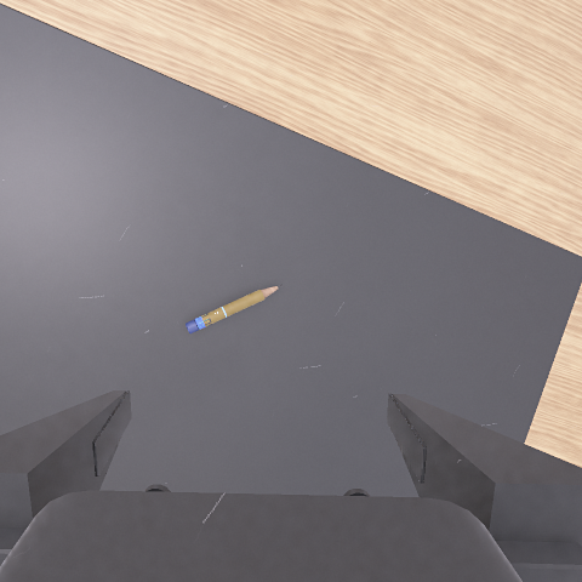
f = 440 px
Determine if the marker is positioned left of the end effector. Answer yes or no.

Yes.

Does the surface at (445, 209) lie closer than 60 centimetres to the tips of the claw? Answer yes or no.

Yes.

What's the straight-line gap from fingertip to the surface at (440, 317)?

40 centimetres.

The gripper tips — how far from the surface at (12, 389)?

34 centimetres.

